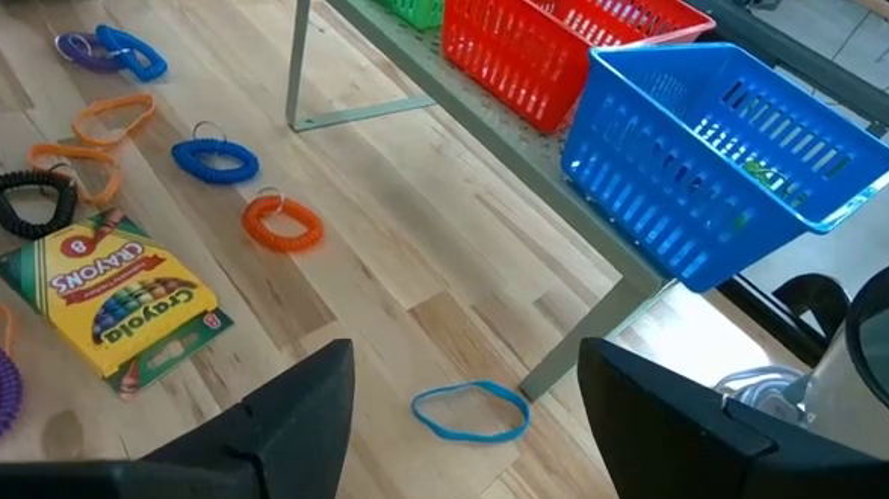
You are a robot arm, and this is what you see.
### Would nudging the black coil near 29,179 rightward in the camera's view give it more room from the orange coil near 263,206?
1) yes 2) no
2)

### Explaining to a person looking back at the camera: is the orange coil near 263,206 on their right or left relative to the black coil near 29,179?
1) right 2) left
2)

